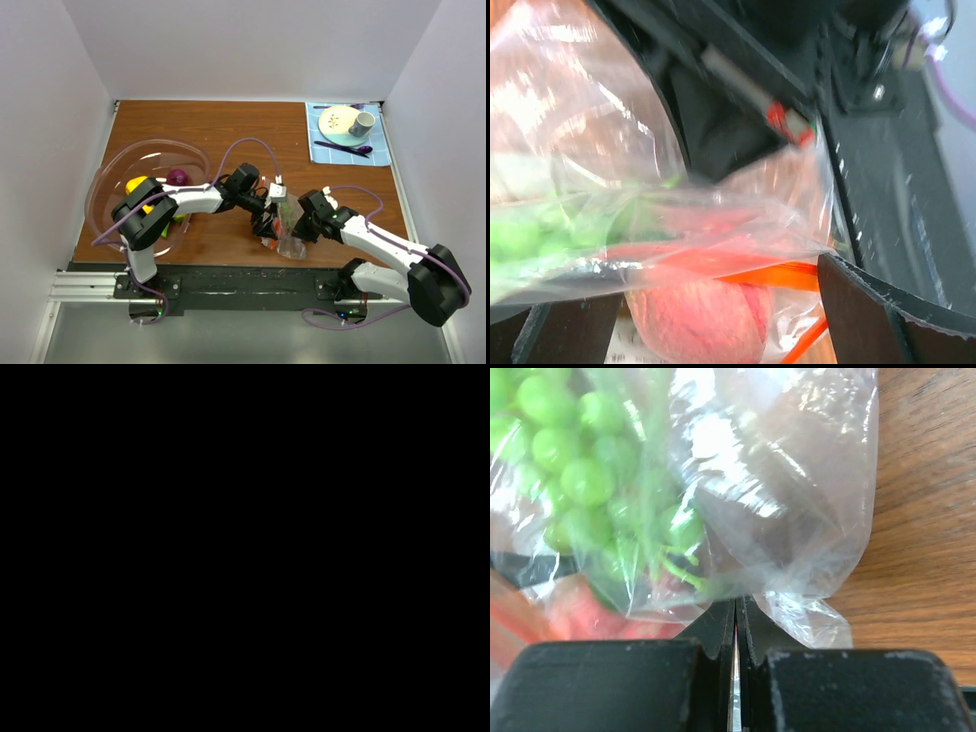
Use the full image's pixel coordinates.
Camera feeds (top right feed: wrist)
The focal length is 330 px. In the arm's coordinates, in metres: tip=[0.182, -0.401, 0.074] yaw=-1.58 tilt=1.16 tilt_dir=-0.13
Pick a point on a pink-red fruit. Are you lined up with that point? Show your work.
Pink-red fruit: at (697, 324)
Going straight down, the gripper lands at: (718, 260)
Offset right in the image: about -0.007 m
Offset up in the image: about -0.029 m
Image right, in the arm's axes = (cos(yaw), sin(yaw)) = (cos(-1.58), sin(-1.58)) = (-0.009, -1.000)
Image up, in the arm's axes = (-sin(yaw), cos(yaw)) = (1.000, -0.009)
Move = offset right * image right + offset up * image up = -0.007 * (-0.009, -1.000) + (-0.029) * (1.000, -0.009) = (-0.029, 0.007) m
Target = tip + move = (0.182, -0.401) + (-0.029, 0.007) = (0.153, -0.394) m
Distance to move = sqrt((-0.029)^2 + 0.007^2) = 0.030 m
Lined up (within 0.02 m)? 0.030 >= 0.02, so no
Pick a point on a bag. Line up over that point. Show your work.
Bag: at (634, 168)
Going straight down, the gripper lands at: (718, 260)
Offset right in the image: about -0.044 m
Offset up in the image: about 0.062 m
Image right, in the arm's axes = (cos(yaw), sin(yaw)) = (cos(-1.58), sin(-1.58)) = (-0.009, -1.000)
Image up, in the arm's axes = (-sin(yaw), cos(yaw)) = (1.000, -0.009)
Move = offset right * image right + offset up * image up = -0.044 * (-0.009, -1.000) + 0.062 * (1.000, -0.009) = (0.062, 0.043) m
Target = tip + move = (0.182, -0.401) + (0.062, 0.043) = (0.244, -0.358) m
Distance to move = sqrt(0.062^2 + 0.043^2) = 0.075 m
Lined up already (within 0.02 m)? 0.075 >= 0.02, so no
